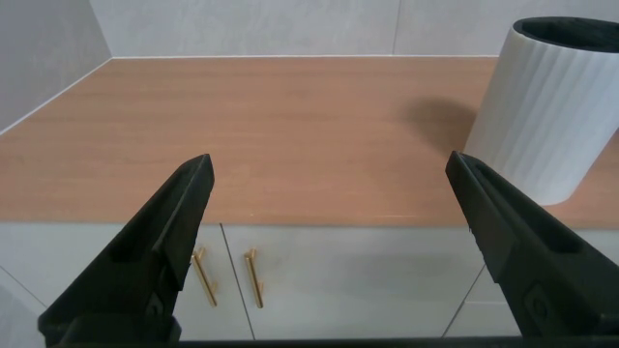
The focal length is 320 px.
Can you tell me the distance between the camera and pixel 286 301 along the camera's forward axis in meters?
0.613

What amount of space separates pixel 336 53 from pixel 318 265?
63.8cm

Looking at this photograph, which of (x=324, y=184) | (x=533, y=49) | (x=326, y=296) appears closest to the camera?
(x=533, y=49)

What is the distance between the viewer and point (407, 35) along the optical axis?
876mm

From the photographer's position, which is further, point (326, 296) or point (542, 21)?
point (326, 296)

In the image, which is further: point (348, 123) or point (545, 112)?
point (348, 123)

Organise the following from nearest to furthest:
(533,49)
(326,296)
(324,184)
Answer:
(533,49), (324,184), (326,296)

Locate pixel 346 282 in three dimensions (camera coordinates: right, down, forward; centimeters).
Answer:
(6.9, 18.7, 55.7)

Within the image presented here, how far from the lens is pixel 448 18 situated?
0.846 m

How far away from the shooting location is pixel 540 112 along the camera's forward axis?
373 millimetres

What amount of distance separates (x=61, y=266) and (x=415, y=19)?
0.971 m

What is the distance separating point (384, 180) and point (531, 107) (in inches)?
8.05

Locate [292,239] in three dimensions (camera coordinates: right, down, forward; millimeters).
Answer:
(-22, 93, 471)

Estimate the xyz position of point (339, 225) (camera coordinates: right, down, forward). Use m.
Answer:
(0.046, 0.069, 0.446)

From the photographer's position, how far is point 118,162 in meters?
0.522

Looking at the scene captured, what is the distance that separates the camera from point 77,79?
0.789m

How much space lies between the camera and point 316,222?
432 millimetres

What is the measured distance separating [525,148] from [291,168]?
32.3cm

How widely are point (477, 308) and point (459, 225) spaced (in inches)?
11.67

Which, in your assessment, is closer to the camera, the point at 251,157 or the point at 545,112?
the point at 545,112

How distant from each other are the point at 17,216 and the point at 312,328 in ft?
1.859

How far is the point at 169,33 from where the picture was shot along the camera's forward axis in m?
0.875

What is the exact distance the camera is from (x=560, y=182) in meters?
0.420
